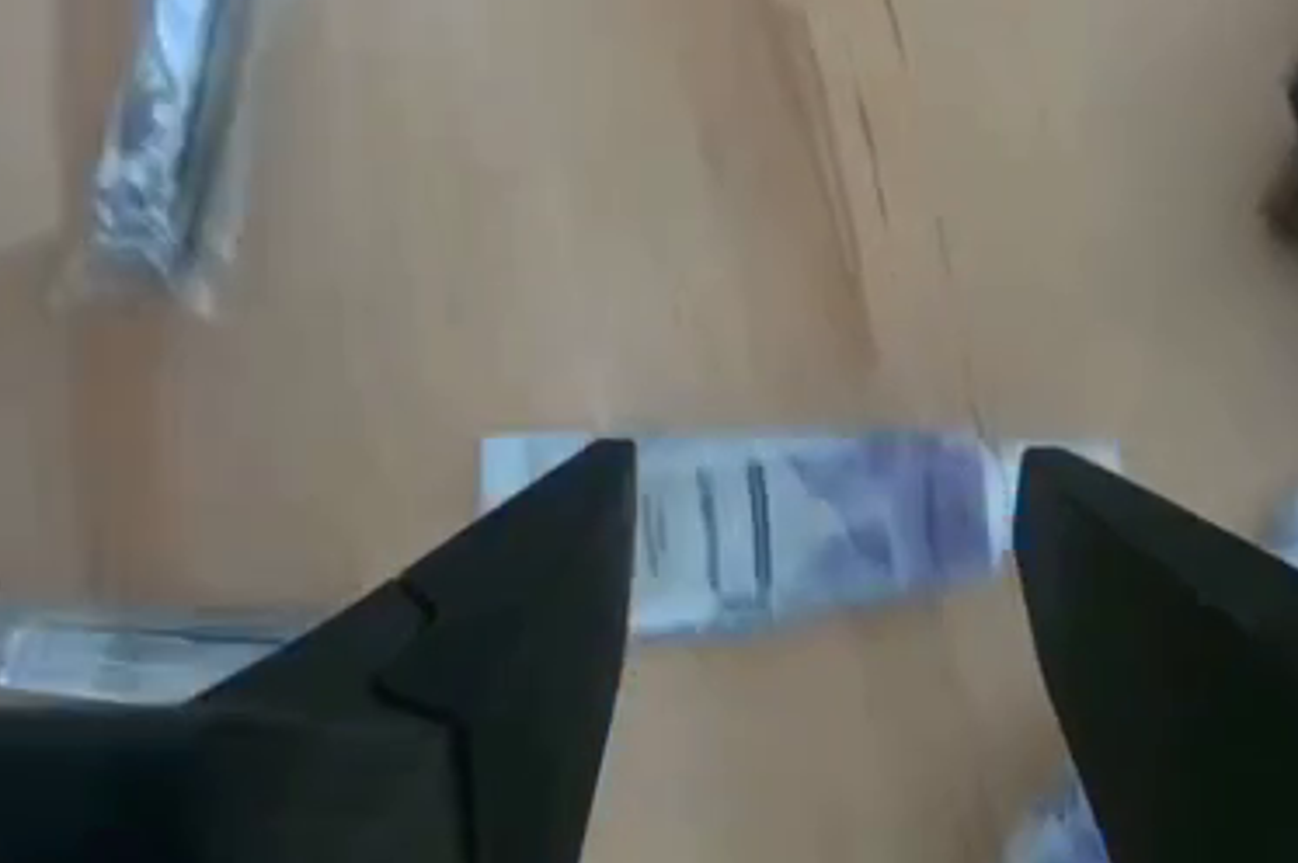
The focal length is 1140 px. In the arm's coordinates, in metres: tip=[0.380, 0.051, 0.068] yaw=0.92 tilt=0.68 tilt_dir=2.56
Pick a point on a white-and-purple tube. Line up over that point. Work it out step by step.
White-and-purple tube: pixel (788, 523)
Where the gripper would land: (837, 548)
Gap right in the image ≈ -0.007 m
Gap up in the image ≈ 0.005 m
Image right, in the arm's axes = (cos(yaw), sin(yaw)) = (cos(0.92), sin(0.92)) = (0.606, 0.796)
Image up, in the arm's axes = (-sin(yaw), cos(yaw)) = (-0.796, 0.606)
Move = gap right × image right + gap up × image up = -0.007 × (0.606, 0.796) + 0.005 × (-0.796, 0.606) = (-0.008, -0.003) m
Target = tip + move = (0.380, 0.051) + (-0.008, -0.003) = (0.372, 0.048) m
Length of the move = √((-0.008)² + (-0.003)²) = 0.009 m
Already lined up (within 0.02 m)? 0.009 < 0.02, so yes
